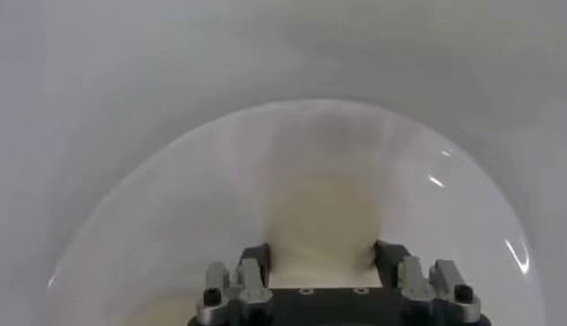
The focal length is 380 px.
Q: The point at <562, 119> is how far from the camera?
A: Approx. 274 mm.
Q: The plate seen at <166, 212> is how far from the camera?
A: Approx. 218 mm.
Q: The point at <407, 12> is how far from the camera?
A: Approx. 253 mm.
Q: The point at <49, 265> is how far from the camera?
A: Approx. 222 mm.
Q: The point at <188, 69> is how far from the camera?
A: Approx. 231 mm.
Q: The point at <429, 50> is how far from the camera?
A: Approx. 256 mm.
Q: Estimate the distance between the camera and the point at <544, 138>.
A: Approx. 272 mm.
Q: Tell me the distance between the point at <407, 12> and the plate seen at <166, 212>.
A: Approx. 201 mm.
